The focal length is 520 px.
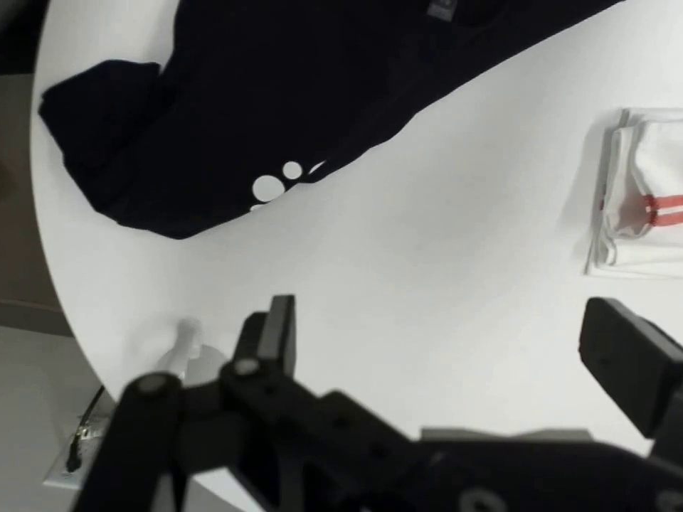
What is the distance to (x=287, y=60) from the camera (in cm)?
41.0

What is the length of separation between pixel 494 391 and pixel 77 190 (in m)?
0.462

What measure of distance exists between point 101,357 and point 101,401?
0.636m

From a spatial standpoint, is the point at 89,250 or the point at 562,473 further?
the point at 89,250

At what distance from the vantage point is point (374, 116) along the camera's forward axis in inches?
16.48

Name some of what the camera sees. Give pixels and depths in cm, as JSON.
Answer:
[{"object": "mug", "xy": [203, 362], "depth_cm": 51.8}]

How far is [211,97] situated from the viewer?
41.6cm

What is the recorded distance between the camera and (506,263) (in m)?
0.499

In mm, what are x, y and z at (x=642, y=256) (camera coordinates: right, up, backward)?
(279, 0, -486)

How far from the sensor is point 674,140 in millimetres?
422

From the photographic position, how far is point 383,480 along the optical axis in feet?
0.259

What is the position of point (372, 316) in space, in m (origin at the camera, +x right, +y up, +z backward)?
(0.031, -0.061, -0.524)

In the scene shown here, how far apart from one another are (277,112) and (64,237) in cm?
24.4

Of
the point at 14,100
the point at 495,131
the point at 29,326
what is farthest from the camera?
the point at 29,326

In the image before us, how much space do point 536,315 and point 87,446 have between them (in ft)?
2.901

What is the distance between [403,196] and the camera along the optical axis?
1.551ft

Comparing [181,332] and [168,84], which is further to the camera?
[181,332]

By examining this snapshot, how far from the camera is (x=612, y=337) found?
0.476 feet
